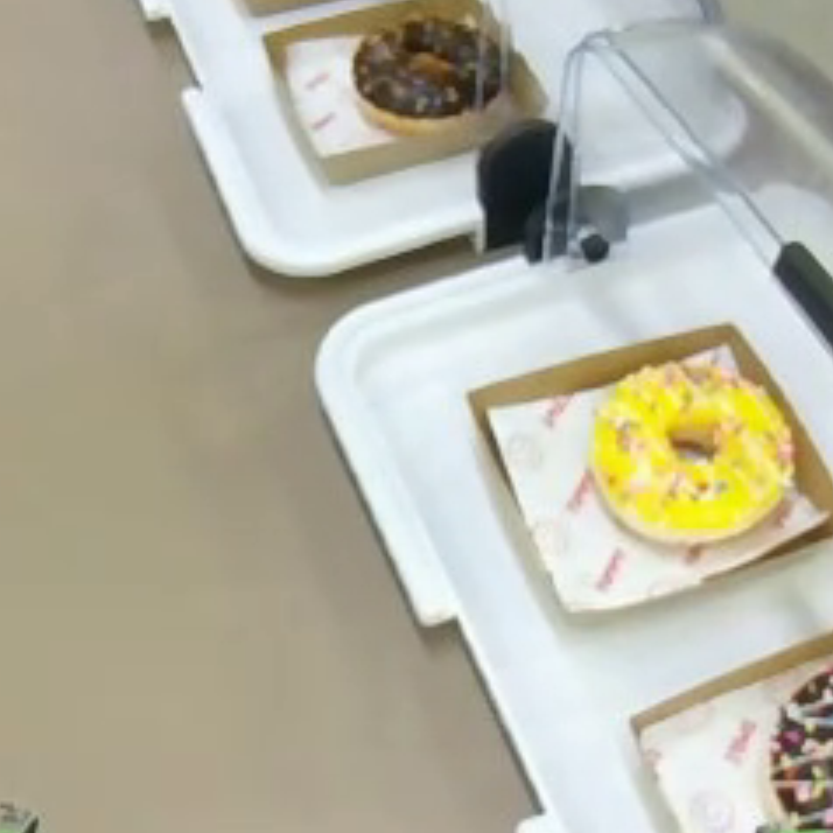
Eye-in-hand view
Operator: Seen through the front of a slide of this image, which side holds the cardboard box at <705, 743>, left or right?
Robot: right
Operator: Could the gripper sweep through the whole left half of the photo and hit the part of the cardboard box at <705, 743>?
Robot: no
